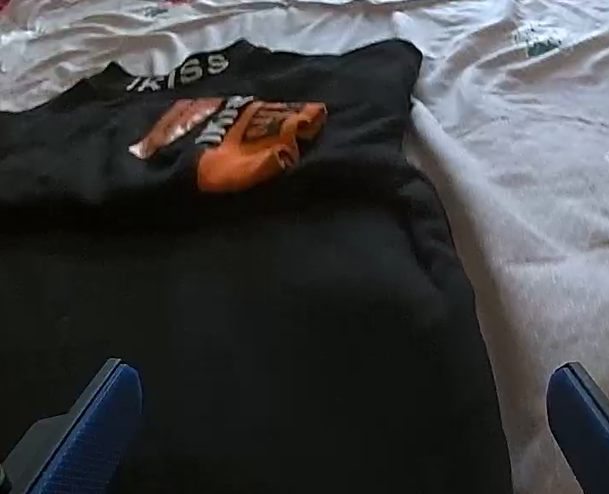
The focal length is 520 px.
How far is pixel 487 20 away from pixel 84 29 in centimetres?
51.6

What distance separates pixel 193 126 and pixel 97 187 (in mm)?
79

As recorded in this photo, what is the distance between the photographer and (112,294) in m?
0.235

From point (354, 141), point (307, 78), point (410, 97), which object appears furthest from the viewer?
point (307, 78)

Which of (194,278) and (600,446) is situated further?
(194,278)

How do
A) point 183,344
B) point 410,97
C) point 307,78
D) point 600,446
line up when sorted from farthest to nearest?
point 307,78 → point 410,97 → point 183,344 → point 600,446

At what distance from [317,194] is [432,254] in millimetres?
72

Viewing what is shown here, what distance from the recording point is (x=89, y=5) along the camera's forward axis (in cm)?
72.8

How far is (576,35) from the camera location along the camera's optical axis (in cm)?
36.0

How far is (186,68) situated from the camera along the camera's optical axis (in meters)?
0.412

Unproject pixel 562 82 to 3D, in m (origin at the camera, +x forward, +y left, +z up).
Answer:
(0.314, -0.176, 0.112)

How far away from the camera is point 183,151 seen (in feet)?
0.950

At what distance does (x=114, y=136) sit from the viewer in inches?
13.56

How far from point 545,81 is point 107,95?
35.6 centimetres

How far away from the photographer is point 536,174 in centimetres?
24.2

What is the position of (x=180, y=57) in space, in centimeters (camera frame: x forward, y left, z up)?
(47.9, 12.4, 18.4)

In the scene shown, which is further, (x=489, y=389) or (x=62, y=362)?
(x=62, y=362)

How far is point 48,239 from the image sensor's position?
0.274 meters

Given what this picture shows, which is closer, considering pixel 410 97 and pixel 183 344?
pixel 183 344

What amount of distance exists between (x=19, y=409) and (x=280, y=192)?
0.163 metres

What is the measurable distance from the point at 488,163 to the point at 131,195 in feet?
0.624

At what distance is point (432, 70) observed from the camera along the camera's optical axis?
355 mm

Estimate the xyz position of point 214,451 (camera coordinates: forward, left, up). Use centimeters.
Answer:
(16.9, 3.2, -7.0)
